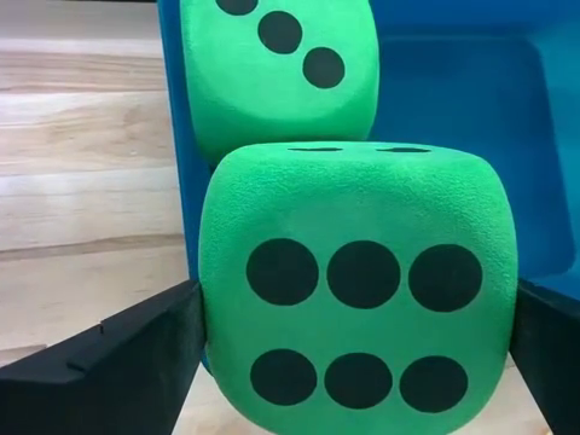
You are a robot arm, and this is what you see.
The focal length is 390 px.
camera range to the spot at pixel [152, 214] ... 22.0 centimetres
closer to camera (the spot at pixel [516, 213] vs the spot at pixel [401, 236]) ... the spot at pixel [401, 236]
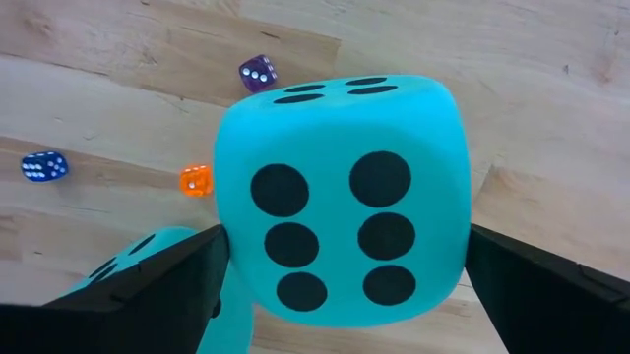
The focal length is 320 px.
camera range to the spot at pixel [413, 57] ... 15.0 centimetres
closer to camera (the spot at pixel [614, 89] vs the spot at pixel [231, 158]) ... the spot at pixel [231, 158]
